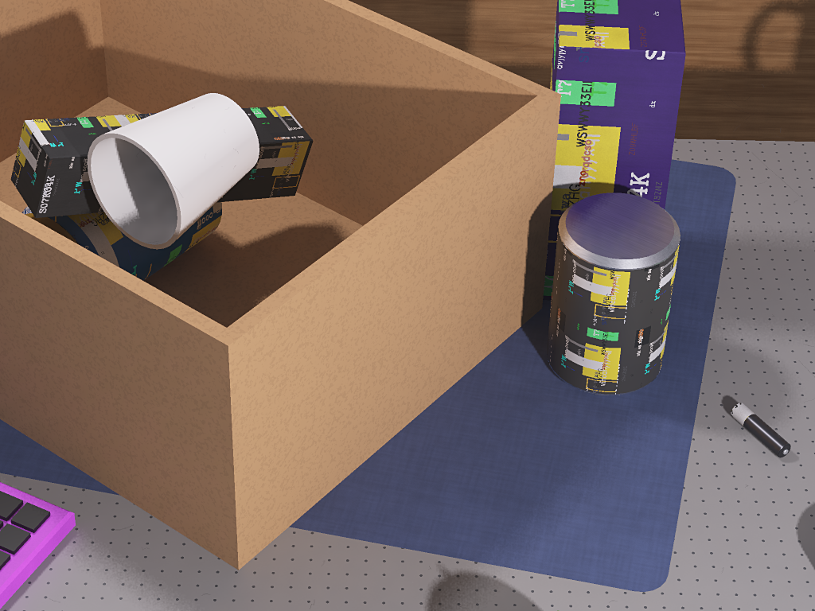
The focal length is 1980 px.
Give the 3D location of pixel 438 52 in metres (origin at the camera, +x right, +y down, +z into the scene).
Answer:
(0.019, -0.158, 1.232)

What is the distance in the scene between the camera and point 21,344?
115.0cm

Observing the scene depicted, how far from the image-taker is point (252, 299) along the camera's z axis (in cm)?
130.3

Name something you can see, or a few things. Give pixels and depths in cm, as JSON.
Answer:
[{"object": "box", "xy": [614, 102], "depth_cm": 120.9}, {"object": "can", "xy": [612, 293], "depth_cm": 118.5}]

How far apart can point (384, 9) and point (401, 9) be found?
15 mm

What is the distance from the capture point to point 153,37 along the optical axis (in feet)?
4.62

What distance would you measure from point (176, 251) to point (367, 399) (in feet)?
0.67

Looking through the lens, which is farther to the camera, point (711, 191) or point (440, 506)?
point (711, 191)

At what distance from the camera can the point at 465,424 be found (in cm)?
122.0

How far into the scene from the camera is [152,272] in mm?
1288

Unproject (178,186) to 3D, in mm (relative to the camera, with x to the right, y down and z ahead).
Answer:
(-132, -69, 1139)

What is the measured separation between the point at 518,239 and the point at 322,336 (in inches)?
7.70

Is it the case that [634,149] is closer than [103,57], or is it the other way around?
[634,149]

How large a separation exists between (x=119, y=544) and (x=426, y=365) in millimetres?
216

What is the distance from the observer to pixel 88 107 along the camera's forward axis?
1.47 meters

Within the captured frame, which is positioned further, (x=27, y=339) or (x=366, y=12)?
(x=366, y=12)

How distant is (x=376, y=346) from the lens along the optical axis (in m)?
1.14

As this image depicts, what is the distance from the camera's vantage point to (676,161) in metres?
1.44
